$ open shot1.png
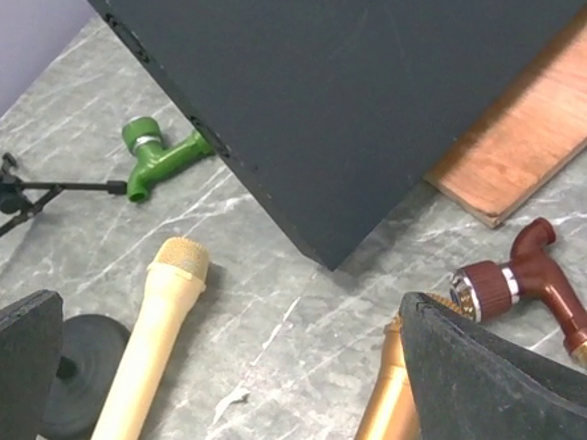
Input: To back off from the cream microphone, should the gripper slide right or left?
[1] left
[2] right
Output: [2] right
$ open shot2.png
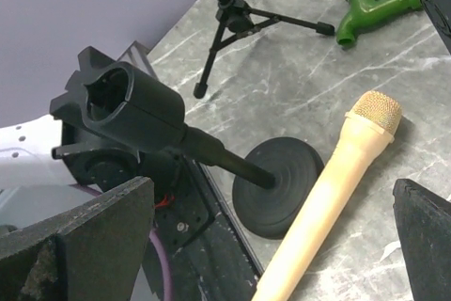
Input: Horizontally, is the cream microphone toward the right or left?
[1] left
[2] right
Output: [2] right
